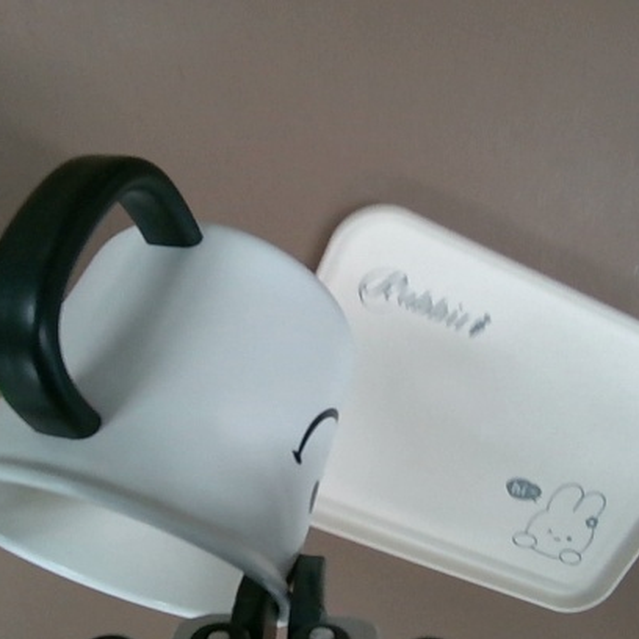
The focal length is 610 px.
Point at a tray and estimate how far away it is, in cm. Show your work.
Pixel: (528, 429)
Edge pixels: (423, 565), (557, 281)
Size in the image = sqrt((557 - 423)**2 + (565 - 281)**2) = 314 px
Real size ~ 22.1 cm
Depth = focal length * real size / size in the image = 610 * 22.1 / 314 = 42.9 cm
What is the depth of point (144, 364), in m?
0.132
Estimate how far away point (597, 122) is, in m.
0.353
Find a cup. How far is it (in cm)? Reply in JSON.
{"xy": [149, 453], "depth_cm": 12.5}
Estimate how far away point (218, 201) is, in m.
0.362
